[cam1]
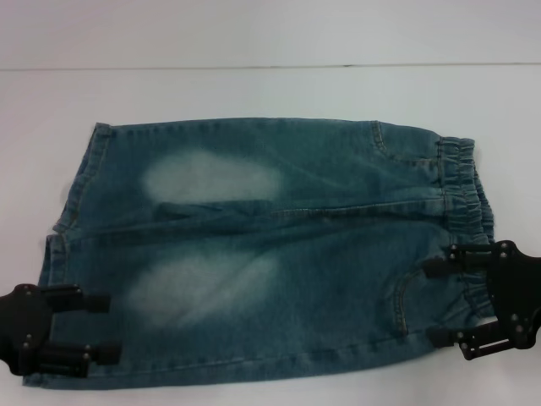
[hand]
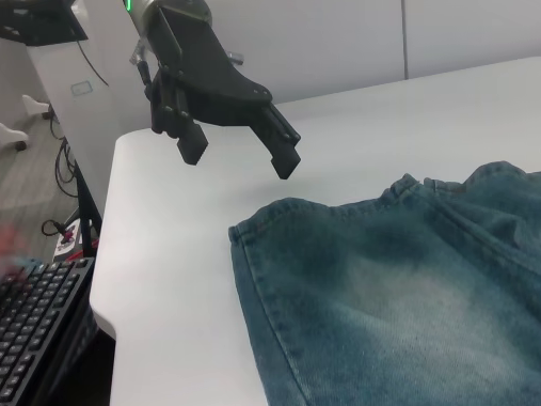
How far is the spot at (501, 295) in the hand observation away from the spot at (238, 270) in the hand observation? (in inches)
7.7 inches
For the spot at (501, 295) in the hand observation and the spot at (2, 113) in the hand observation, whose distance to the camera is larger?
the spot at (2, 113) in the hand observation
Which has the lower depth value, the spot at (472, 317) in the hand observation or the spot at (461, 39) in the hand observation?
the spot at (472, 317) in the hand observation
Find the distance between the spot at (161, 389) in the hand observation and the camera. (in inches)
15.6 inches
